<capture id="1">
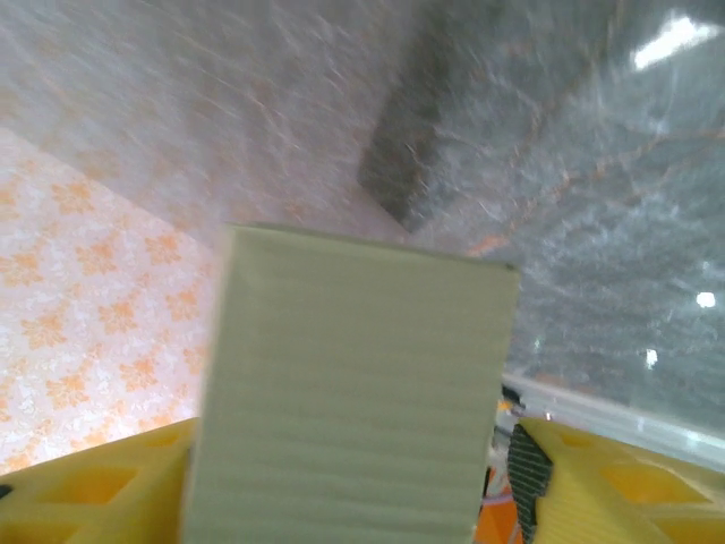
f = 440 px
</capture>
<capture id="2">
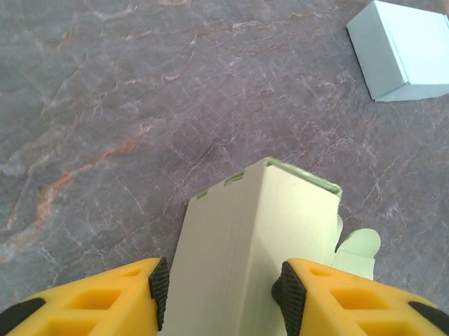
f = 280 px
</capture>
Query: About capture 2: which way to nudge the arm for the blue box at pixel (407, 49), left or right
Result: That's right.
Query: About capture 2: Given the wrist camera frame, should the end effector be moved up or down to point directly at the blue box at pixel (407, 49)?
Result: Up, in its own frame.
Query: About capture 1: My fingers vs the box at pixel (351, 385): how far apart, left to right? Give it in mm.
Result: Close to 3mm left.
